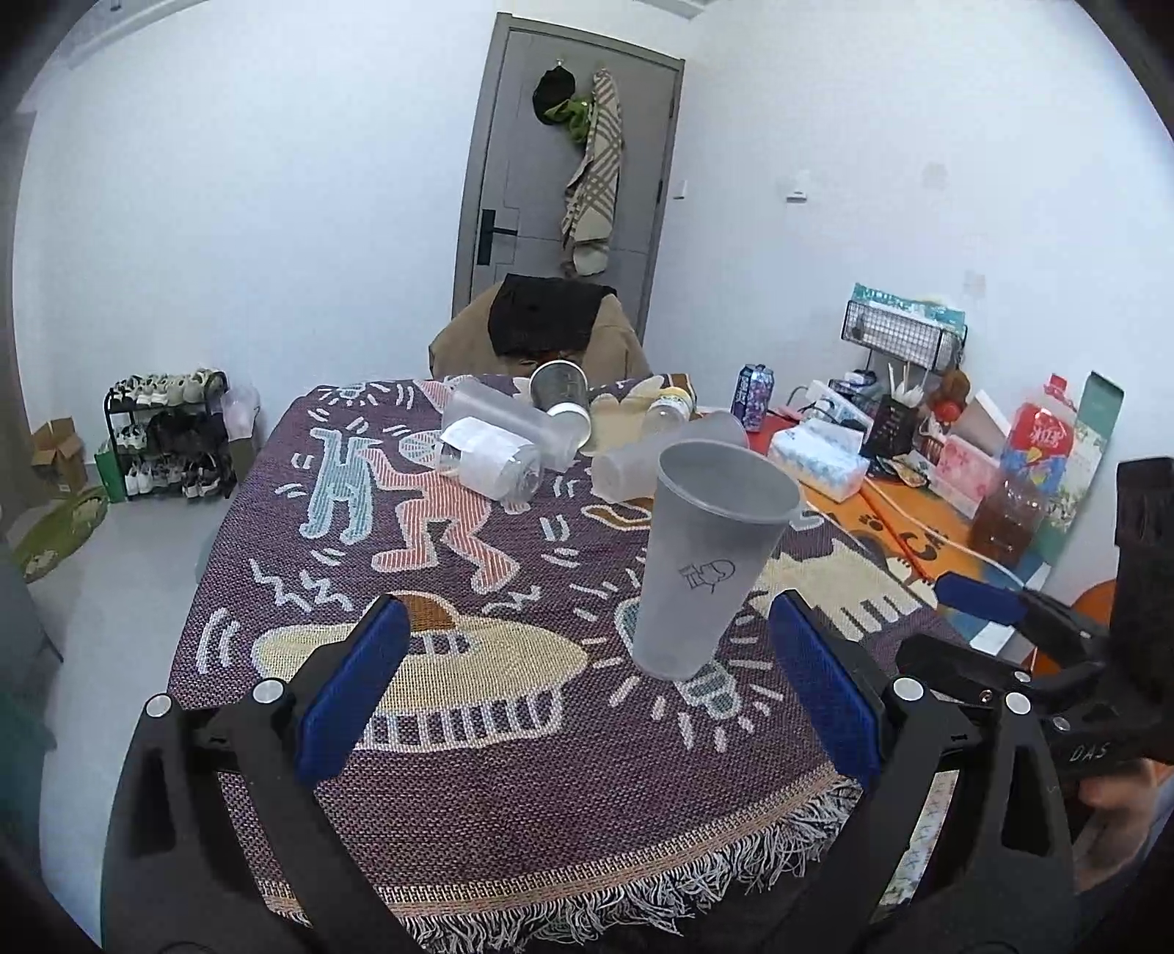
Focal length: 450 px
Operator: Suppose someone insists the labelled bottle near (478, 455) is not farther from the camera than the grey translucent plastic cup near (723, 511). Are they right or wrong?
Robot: wrong
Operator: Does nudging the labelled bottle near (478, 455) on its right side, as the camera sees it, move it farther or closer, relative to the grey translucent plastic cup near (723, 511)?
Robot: farther
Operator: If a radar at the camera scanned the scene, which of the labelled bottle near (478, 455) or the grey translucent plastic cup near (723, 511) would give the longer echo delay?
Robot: the labelled bottle
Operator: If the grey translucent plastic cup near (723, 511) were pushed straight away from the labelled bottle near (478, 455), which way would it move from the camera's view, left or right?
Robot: right
